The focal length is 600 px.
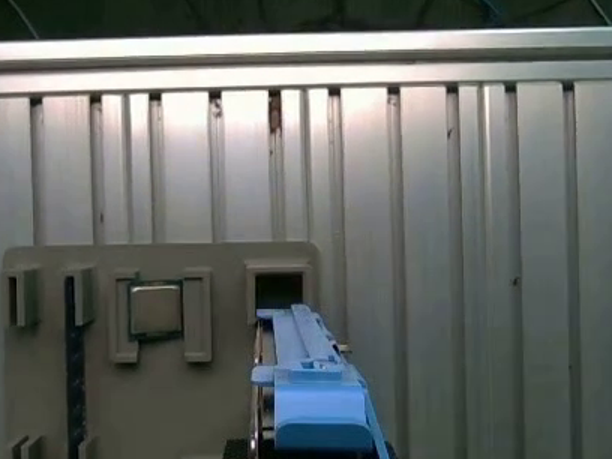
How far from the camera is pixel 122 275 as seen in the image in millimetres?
374

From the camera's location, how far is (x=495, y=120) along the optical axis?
41.3 centimetres

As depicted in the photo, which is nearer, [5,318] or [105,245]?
[5,318]

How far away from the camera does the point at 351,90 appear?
0.405 metres

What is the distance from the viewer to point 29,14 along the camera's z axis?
120.4 centimetres

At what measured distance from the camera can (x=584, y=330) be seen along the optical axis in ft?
1.368

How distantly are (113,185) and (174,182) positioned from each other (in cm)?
4.1

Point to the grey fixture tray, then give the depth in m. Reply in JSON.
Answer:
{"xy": [149, 419], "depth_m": 0.383}

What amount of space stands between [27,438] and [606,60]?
18.26 inches

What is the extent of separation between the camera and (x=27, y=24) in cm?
120.4

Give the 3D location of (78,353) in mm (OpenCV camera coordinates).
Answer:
(-147, 80, 373)

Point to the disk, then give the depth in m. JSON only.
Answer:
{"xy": [312, 449], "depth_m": 0.114}

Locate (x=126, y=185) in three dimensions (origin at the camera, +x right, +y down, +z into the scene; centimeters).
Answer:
(-12.1, -3.0, 39.4)

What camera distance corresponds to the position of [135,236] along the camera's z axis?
39.1cm

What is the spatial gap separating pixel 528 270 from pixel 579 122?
10.7 centimetres

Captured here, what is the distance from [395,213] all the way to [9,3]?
1142 mm

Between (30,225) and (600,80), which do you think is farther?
(600,80)

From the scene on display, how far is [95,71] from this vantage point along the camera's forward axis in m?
0.390

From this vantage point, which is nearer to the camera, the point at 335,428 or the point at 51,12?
the point at 335,428
